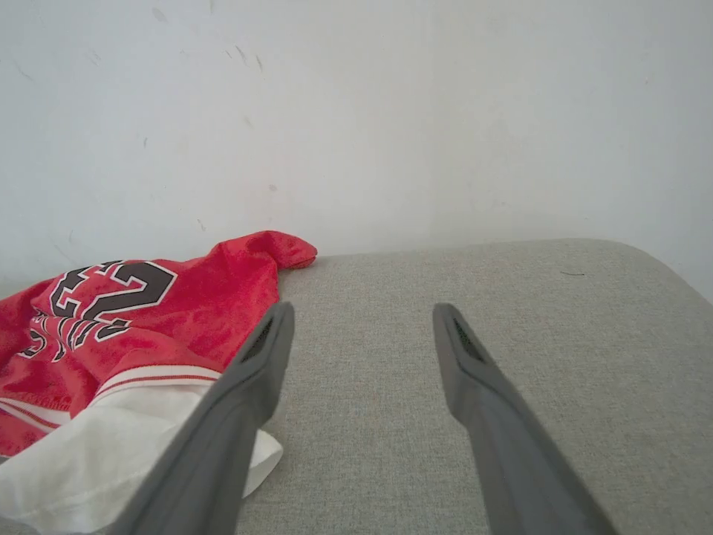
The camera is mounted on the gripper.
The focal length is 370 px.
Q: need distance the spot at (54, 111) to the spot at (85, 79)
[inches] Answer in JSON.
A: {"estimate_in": 2.7}
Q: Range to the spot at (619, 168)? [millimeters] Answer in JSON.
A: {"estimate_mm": 453}
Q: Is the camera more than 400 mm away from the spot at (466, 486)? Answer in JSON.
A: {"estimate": false}
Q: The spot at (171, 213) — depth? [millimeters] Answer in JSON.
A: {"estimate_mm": 539}
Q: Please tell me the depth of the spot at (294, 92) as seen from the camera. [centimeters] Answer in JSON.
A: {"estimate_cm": 42.8}
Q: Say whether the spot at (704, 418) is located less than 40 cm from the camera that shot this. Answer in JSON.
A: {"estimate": true}
